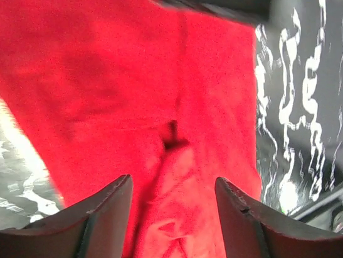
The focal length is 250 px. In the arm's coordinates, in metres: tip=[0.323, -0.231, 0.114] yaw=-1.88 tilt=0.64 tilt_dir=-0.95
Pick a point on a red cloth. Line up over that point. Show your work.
Red cloth: pixel (132, 92)
Spot straight below the gripper: (136, 142)
Error right in the image ~ -0.003 m
Error up in the image ~ 0.044 m
Image right, in the arm's axes = (cos(yaw), sin(yaw)) = (cos(-1.88), sin(-1.88)) = (-0.304, -0.953)
Image up, in the arm's axes = (-sin(yaw), cos(yaw)) = (0.953, -0.304)
Move = error right * image right + error up * image up = -0.003 * (-0.304, -0.953) + 0.044 * (0.953, -0.304) = (0.043, -0.011) m
New position = tip + move = (0.323, -0.231) + (0.043, -0.011) = (0.366, -0.242) m
Length of the move = sqrt(0.043**2 + (-0.011)**2) = 0.044 m
Lined up before moving (within 0.02 m)? 0.044 >= 0.02, so no
